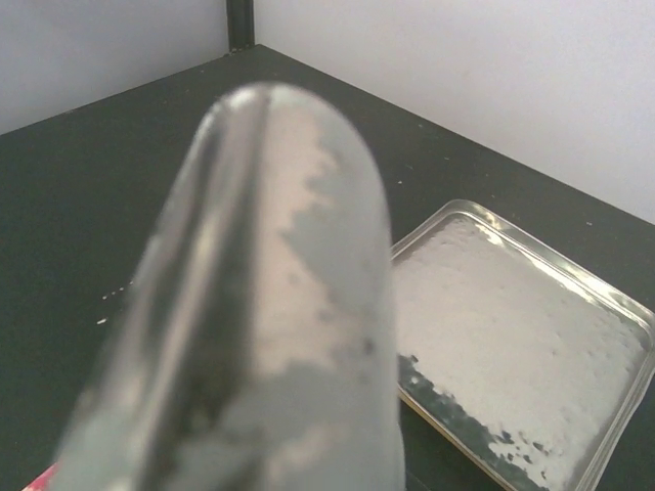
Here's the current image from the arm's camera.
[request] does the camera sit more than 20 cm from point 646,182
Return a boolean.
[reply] true
